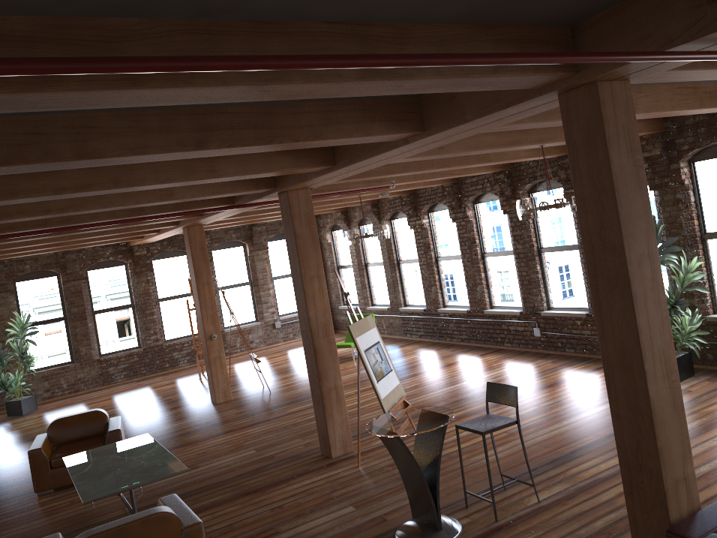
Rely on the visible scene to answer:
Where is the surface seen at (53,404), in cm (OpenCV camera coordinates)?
(-643, 284, 1422)

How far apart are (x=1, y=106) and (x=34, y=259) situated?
1344 centimetres

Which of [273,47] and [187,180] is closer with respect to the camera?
[273,47]

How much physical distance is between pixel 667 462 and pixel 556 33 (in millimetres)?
2465

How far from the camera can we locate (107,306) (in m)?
15.4

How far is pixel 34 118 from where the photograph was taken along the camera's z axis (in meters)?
3.60

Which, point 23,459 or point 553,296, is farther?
point 553,296

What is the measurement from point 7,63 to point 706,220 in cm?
867

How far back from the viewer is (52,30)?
7.57 feet

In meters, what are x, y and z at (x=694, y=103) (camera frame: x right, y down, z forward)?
(3.30, -1.62, 6.45)

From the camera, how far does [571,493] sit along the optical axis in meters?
5.72

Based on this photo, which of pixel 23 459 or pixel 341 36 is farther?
pixel 23 459

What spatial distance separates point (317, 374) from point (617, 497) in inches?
134

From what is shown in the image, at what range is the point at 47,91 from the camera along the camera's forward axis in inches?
90.5

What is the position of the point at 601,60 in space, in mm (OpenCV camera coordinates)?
(1040, -894, 2801)

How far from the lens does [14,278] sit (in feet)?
47.0

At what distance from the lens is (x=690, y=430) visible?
21.9 feet

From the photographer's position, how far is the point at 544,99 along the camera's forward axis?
4005 mm

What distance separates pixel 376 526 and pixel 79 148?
3894 mm

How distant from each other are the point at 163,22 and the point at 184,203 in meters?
6.08

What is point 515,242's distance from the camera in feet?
37.2

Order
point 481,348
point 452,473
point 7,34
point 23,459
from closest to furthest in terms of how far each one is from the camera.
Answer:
point 7,34 < point 452,473 < point 23,459 < point 481,348

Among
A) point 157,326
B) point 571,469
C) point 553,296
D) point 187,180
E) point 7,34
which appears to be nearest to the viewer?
point 7,34
